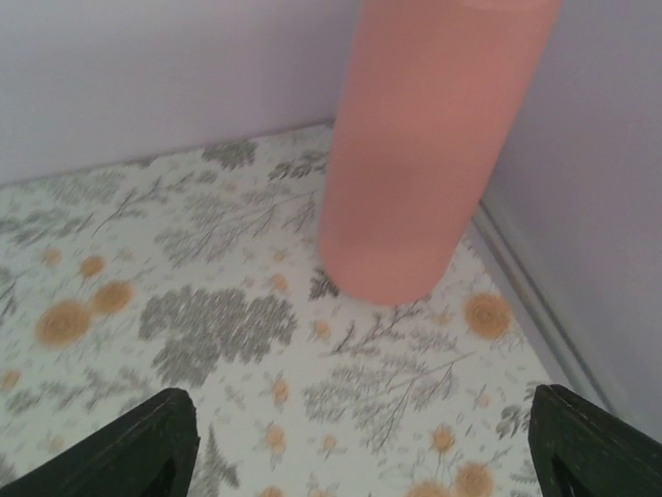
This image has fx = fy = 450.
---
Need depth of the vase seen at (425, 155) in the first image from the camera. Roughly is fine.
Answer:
approximately 24 centimeters
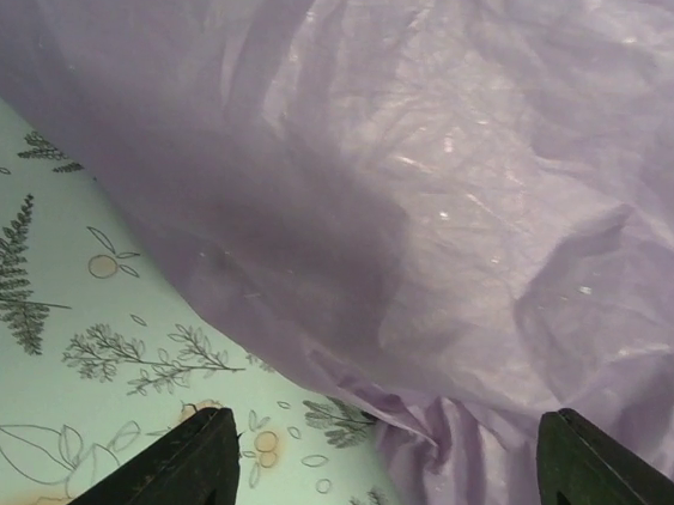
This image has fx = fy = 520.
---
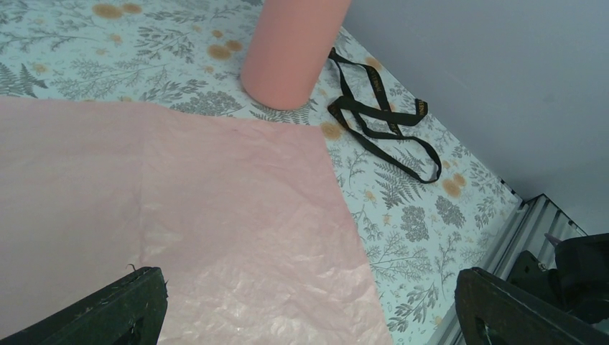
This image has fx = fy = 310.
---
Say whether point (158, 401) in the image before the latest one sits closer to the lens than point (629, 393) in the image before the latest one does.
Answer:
no
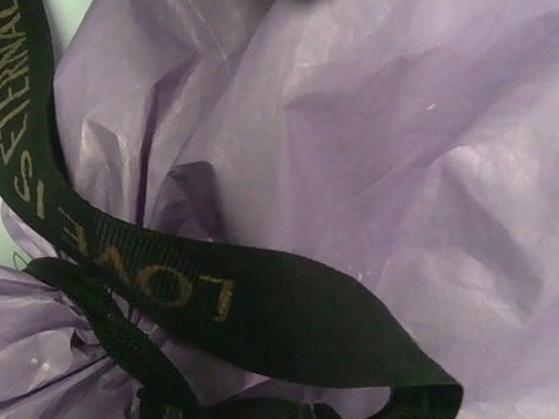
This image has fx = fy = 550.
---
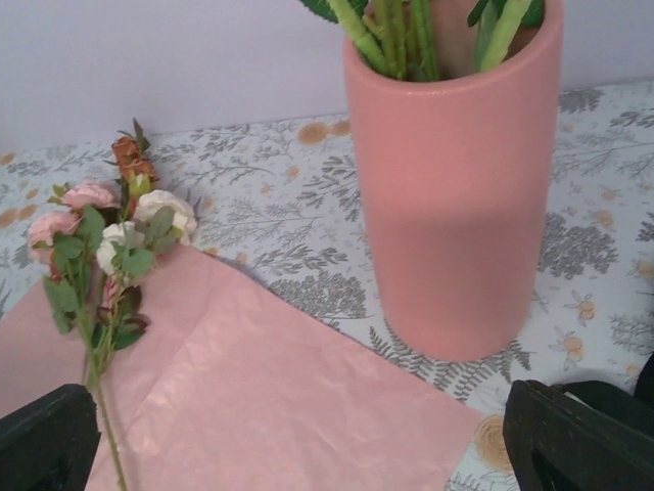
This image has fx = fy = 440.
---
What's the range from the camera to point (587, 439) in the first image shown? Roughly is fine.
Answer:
approximately 7 centimeters
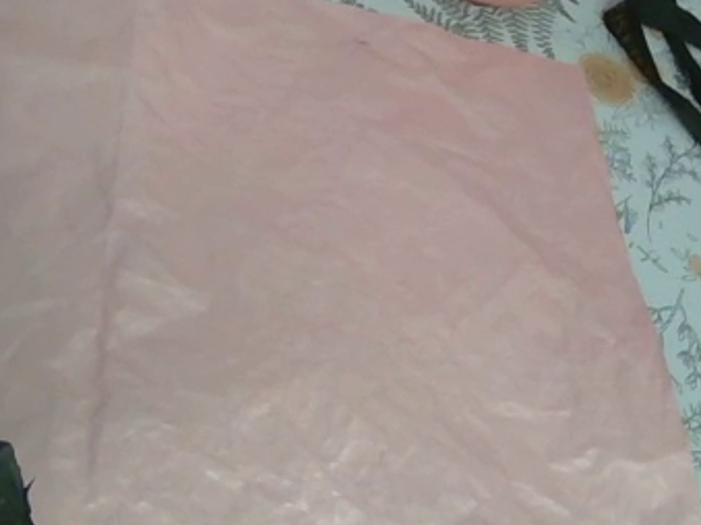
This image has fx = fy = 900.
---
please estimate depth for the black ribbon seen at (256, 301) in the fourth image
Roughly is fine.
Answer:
approximately 11 centimeters
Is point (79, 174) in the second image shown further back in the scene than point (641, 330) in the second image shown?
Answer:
yes
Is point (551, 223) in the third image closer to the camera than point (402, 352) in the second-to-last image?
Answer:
no
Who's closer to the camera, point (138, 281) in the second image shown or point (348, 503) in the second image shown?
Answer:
point (138, 281) in the second image shown
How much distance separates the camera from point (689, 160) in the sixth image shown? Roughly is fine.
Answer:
approximately 53 centimeters
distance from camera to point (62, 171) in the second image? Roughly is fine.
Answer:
approximately 18 centimeters
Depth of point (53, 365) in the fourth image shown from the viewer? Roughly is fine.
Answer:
approximately 13 centimeters
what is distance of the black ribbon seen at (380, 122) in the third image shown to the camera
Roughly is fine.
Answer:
approximately 61 centimeters
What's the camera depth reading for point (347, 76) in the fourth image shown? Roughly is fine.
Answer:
approximately 11 centimeters
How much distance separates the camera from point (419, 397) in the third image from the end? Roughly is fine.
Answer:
approximately 13 centimeters
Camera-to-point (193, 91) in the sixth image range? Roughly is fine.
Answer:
approximately 42 centimeters
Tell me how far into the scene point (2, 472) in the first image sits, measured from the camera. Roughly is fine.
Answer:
approximately 32 centimeters
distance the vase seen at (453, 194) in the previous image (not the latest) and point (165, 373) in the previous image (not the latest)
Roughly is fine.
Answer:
approximately 35 centimeters
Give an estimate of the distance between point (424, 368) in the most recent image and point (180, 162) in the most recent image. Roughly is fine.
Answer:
approximately 14 centimeters
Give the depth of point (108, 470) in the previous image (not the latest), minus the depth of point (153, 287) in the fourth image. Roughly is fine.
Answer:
28 centimeters
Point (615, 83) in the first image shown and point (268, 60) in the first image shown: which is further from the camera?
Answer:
point (268, 60) in the first image shown
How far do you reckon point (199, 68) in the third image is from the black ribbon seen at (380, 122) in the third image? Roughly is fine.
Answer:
approximately 34 centimeters
